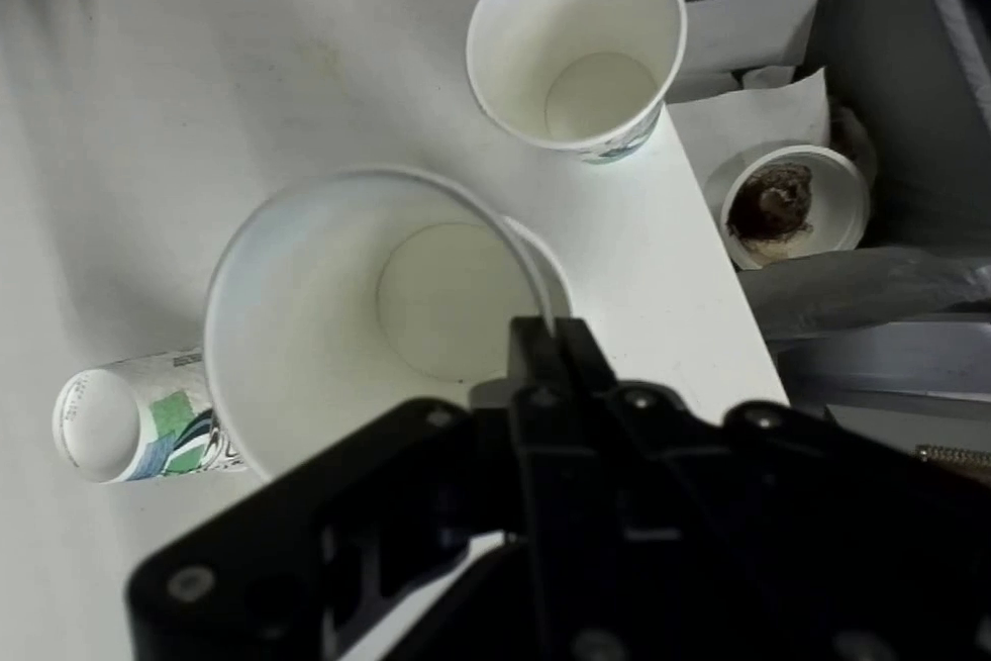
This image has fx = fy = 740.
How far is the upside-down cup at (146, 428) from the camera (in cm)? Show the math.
Real size ~ 6.3 cm
Edge pixels: (137, 359), (153, 478)
Apparent size = sqrt((153 - 137)**2 + (478 - 359)**2) = 120 px
Distance = focal length * real size / apparent size = 740 * 6.3 / 120 = 38.9 cm
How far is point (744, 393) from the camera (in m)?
0.378
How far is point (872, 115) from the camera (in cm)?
77.5
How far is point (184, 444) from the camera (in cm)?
39.7
